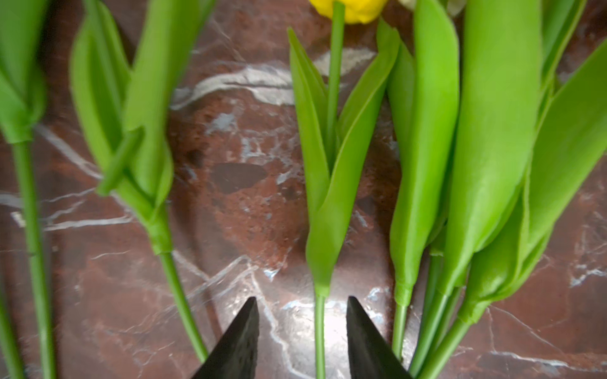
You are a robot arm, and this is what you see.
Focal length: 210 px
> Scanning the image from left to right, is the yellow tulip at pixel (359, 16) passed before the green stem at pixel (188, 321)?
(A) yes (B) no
(B)
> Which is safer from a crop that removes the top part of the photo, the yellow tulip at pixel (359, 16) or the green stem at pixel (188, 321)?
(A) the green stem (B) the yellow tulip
(A)
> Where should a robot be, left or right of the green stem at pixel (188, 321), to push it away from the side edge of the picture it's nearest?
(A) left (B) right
(A)
